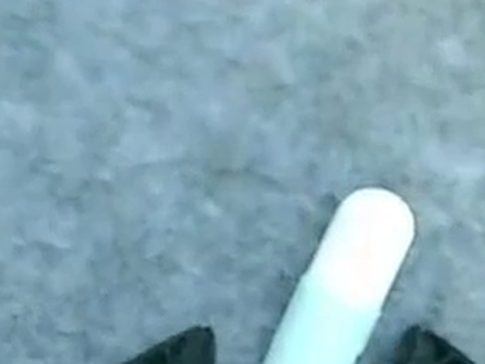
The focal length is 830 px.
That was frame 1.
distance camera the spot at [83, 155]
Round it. Around 12 cm
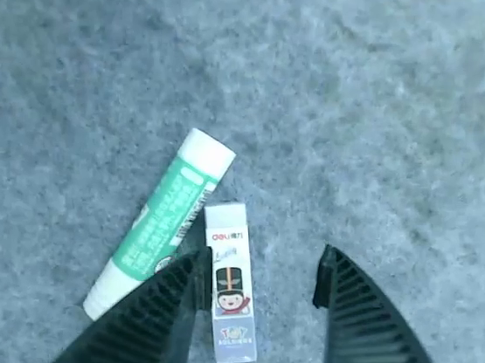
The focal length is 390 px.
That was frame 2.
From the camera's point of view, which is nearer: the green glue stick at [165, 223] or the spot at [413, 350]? The spot at [413, 350]
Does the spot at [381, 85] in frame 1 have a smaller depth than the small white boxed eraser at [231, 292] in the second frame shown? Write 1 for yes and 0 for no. 1
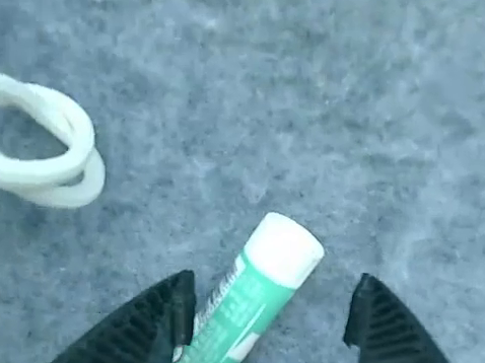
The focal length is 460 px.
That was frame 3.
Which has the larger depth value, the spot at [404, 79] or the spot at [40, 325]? The spot at [40, 325]
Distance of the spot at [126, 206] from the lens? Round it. Around 15 cm
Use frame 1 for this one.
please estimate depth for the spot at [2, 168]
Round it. Around 12 cm
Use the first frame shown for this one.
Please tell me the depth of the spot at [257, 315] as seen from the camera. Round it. Around 12 cm
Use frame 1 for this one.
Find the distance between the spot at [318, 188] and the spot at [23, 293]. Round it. Around 5 cm
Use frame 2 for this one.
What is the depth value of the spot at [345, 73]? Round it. Around 16 cm
